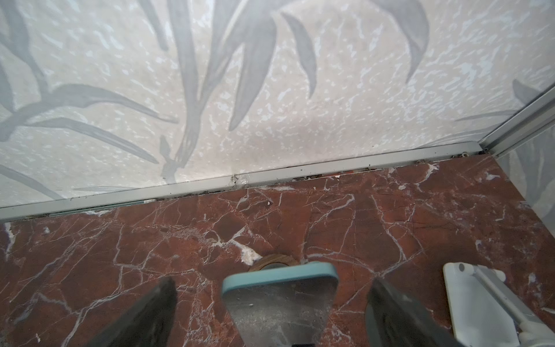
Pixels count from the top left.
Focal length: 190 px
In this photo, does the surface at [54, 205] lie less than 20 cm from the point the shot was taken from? No.
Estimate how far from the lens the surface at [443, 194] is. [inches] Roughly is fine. 12
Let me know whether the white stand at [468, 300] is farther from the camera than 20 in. No.
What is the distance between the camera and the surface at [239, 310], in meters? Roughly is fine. 0.12
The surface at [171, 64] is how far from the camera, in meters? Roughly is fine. 0.19
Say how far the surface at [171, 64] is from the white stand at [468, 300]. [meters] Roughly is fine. 0.43
